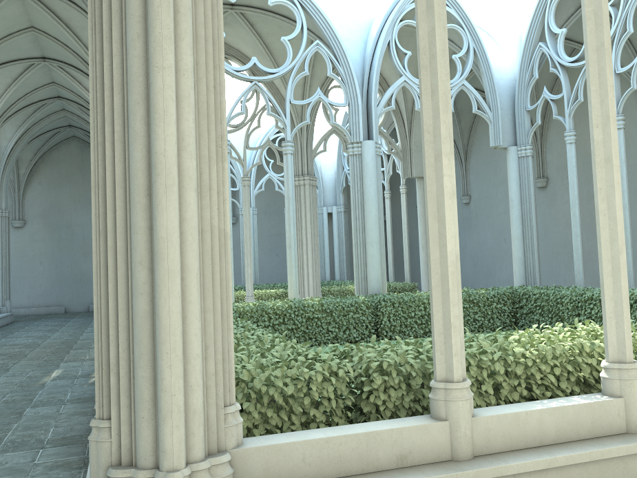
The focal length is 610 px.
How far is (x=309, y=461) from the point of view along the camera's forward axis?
10.9 feet

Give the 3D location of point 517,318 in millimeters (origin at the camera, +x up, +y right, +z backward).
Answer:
(-1646, 4121, -12617)

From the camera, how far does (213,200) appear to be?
3.24 metres

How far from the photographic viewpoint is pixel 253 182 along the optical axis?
2535 cm

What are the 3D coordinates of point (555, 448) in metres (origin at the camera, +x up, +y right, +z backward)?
(-1.27, 1.44, -3.70)

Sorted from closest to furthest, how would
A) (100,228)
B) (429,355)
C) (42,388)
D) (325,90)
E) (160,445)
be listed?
(160,445) < (100,228) < (429,355) < (42,388) < (325,90)

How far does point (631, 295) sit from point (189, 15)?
346 inches

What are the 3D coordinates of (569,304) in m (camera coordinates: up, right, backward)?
(-1.19, 4.60, -11.13)

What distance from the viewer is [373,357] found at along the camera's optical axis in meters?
3.98

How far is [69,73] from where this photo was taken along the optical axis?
59.6ft

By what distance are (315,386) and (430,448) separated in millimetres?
773

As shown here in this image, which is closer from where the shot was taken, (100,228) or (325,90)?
(100,228)

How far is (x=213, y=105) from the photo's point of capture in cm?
327

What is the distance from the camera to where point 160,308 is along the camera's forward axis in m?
2.93

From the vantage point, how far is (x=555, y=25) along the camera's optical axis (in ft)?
41.7

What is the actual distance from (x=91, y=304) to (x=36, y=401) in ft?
67.5

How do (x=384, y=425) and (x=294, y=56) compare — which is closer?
(x=384, y=425)

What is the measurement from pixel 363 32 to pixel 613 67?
5.38 meters

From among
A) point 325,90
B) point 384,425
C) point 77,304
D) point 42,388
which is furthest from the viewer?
point 77,304

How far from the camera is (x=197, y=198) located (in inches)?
124

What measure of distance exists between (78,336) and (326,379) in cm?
1354

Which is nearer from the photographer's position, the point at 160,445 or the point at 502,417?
the point at 160,445

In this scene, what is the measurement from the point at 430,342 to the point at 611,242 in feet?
5.07
